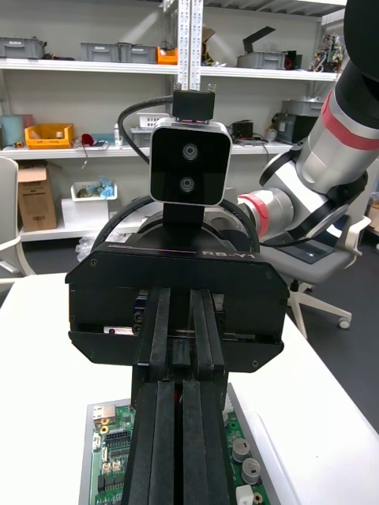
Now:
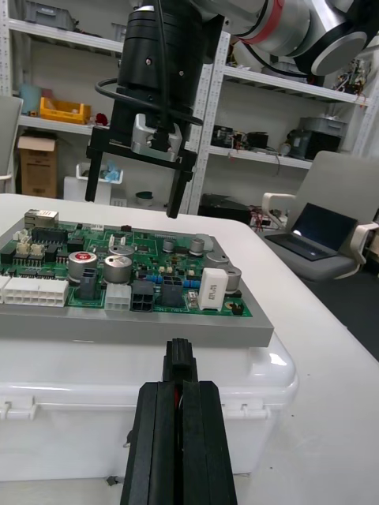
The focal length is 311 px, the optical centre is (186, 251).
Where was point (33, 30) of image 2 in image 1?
[5, 65]
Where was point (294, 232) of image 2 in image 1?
hidden
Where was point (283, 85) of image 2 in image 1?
[261, 75]
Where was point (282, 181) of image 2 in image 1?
hidden
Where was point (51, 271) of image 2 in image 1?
hidden
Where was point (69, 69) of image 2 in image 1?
[45, 90]
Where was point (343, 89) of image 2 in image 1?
[322, 68]
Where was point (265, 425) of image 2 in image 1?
out of view
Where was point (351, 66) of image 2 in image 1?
[327, 43]
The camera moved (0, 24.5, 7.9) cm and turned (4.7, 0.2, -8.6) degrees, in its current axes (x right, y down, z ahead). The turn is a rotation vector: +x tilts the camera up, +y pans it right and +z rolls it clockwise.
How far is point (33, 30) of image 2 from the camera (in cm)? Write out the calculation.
Match in image 1: (5, 65)
Lens distortion: too large to triangulate
Estimated depth ≈ 201.7 cm
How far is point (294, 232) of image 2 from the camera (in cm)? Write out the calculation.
Match in image 1: hidden, so can't triangulate
Estimated depth ≈ 184.5 cm
